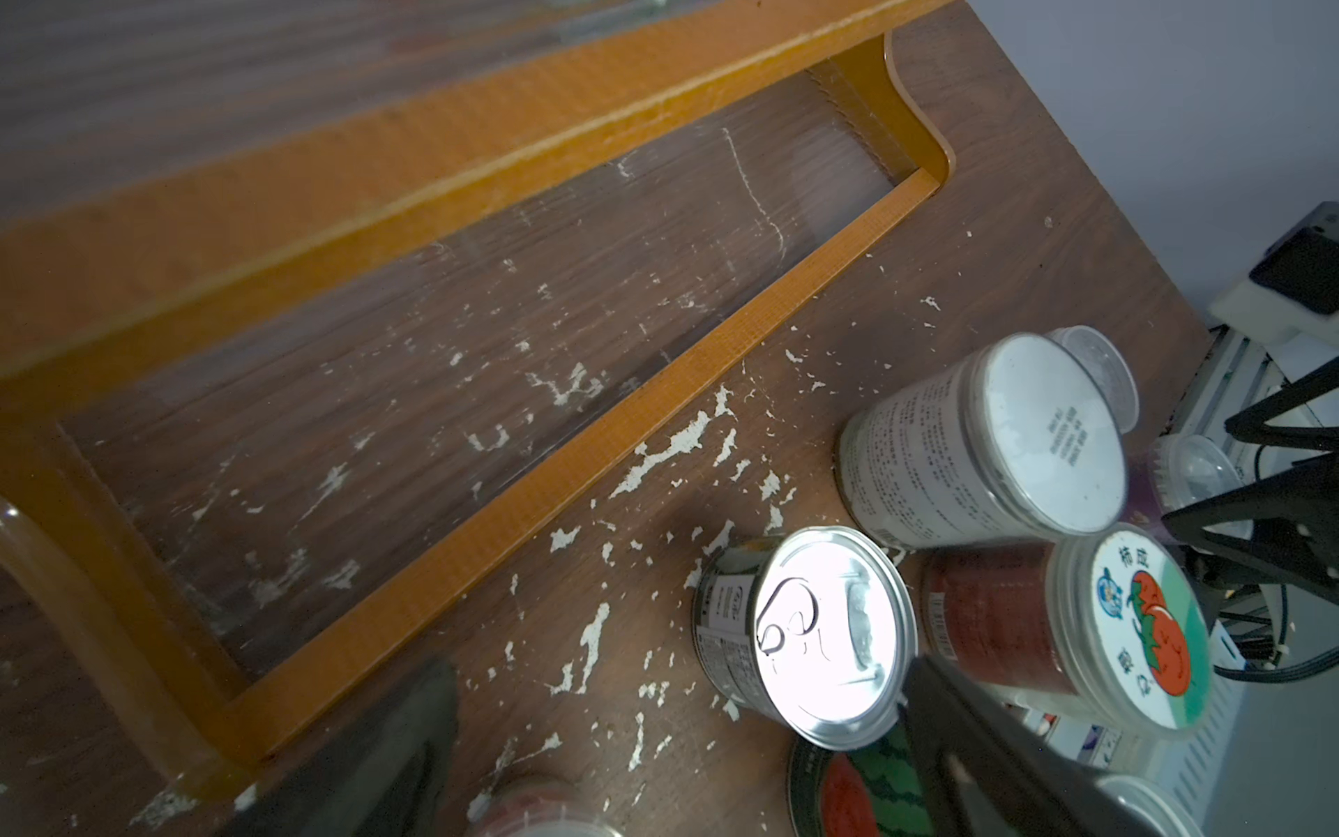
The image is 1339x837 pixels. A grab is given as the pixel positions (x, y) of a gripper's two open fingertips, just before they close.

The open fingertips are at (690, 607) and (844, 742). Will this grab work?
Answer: No

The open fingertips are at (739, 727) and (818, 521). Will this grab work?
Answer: Yes

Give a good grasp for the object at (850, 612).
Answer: [[785, 750], [793, 514]]

